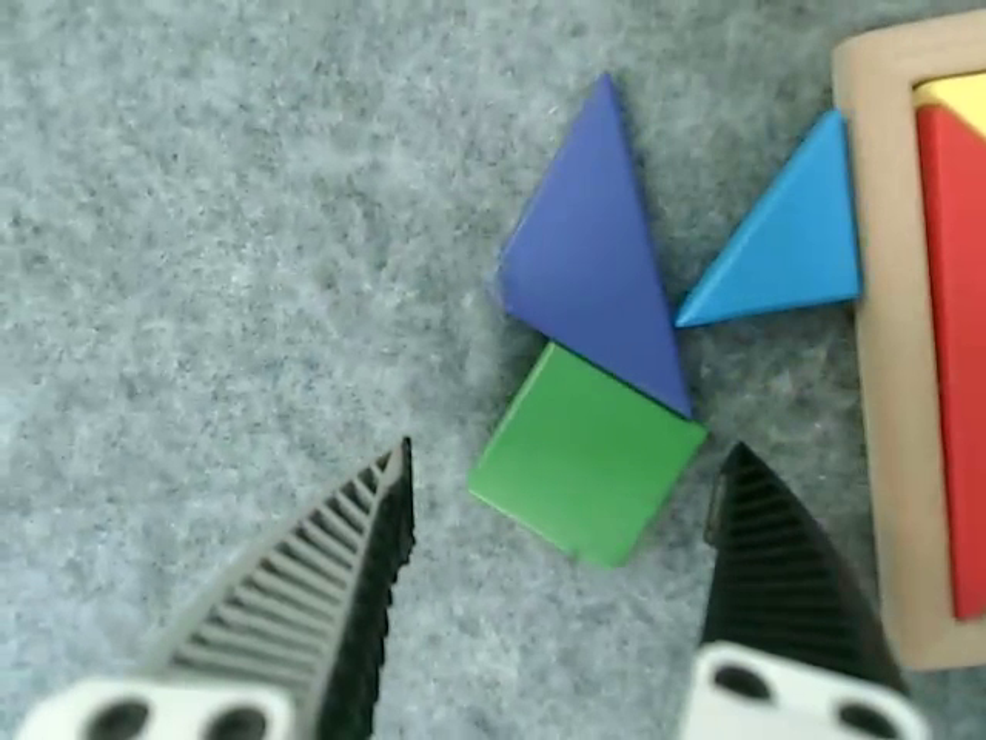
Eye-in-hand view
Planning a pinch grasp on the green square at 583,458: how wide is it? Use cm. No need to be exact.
It's about 4 cm across.
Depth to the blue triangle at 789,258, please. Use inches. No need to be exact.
Looks like 5 in.
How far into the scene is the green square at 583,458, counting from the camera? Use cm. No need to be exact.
Approximately 14 cm.
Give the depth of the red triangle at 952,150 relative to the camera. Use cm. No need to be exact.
Around 12 cm.
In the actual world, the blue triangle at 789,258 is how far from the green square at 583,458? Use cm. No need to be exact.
About 5 cm apart.
